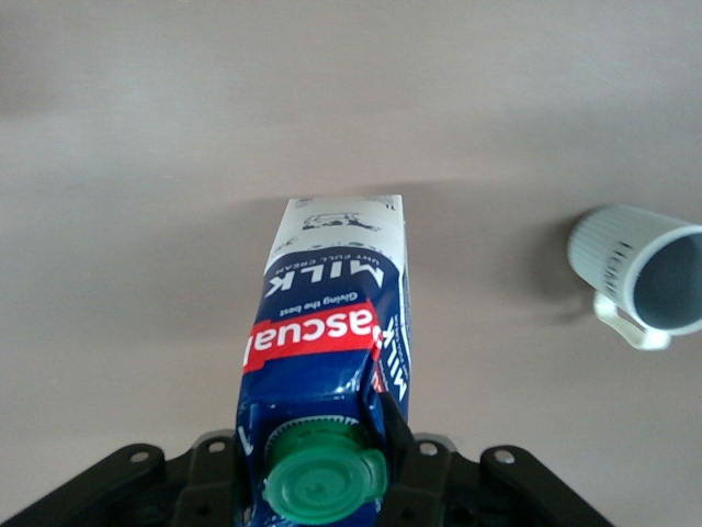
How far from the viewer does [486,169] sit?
1.221 feet

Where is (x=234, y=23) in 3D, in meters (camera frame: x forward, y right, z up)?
(0.335, -0.096, 0.194)

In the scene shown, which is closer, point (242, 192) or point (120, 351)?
point (242, 192)

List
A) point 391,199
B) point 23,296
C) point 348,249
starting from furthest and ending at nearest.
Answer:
point 23,296 → point 391,199 → point 348,249

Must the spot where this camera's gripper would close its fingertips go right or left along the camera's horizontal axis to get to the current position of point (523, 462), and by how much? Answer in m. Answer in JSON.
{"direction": "right", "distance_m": 0.053}

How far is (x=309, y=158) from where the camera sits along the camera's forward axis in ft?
1.213

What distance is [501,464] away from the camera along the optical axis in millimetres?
108

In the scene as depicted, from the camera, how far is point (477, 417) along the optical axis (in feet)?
1.507

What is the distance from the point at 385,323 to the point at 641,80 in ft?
1.134

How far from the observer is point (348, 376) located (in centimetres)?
12.6

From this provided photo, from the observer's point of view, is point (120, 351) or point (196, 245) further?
point (120, 351)

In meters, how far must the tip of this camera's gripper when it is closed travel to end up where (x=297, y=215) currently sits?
0.117

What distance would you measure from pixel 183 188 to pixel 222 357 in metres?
0.173

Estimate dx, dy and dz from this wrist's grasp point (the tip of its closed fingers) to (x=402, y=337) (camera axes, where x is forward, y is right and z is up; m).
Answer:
(0.009, 0.030, 0.034)

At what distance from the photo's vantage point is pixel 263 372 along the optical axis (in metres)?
0.130

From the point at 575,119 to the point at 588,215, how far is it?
0.087 m

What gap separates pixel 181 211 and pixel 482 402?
359mm

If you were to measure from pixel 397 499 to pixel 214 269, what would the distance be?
0.349 meters

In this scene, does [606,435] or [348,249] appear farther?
[606,435]

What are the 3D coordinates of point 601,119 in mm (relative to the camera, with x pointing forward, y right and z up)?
(358, 210, 127)

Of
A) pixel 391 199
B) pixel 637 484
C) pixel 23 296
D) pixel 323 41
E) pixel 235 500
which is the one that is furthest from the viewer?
pixel 637 484

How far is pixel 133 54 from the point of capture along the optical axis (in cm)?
34.3

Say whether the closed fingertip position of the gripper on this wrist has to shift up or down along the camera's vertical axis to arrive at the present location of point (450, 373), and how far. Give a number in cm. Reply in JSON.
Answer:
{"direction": "down", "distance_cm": 4.7}

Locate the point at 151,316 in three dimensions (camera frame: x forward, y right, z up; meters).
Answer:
(0.420, -0.201, -0.048)

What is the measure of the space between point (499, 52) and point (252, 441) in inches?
13.61

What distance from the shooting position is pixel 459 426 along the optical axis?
18.24 inches

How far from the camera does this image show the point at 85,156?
1.212 ft
